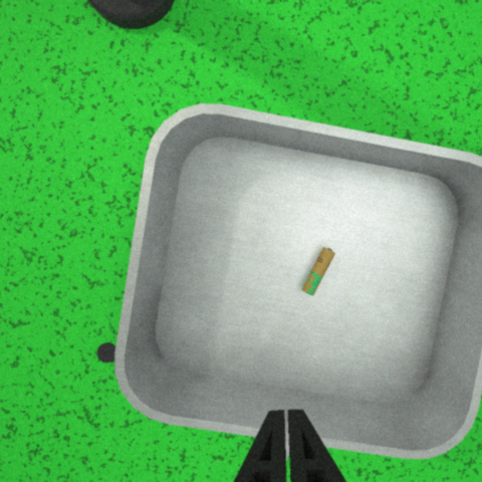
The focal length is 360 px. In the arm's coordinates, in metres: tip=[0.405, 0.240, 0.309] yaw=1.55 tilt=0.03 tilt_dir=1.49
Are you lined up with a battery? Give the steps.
Battery: at (318, 271)
Where the gripper would land: (274, 274)
Error right in the picture ≈ 0.046 m
Error up in the picture ≈ 0.004 m
Picture right, in the arm's axes = (cos(yaw), sin(yaw)) = (cos(1.55), sin(1.55)) = (0.021, 1.000)
Picture up, in the arm's axes = (-sin(yaw), cos(yaw)) = (-1.000, 0.021)
Move = error right × picture right + error up × picture up = 0.046 × (0.021, 1.000) + 0.004 × (-1.000, 0.021) = (-0.003, 0.046) m
Goal = tip + move = (0.405, 0.240) + (-0.003, 0.046) = (0.402, 0.286) m
Length of the move = √((-0.003)² + 0.046²) = 0.046 m
Lined up (within 0.02 m)? 0.046 ≥ 0.02, so no
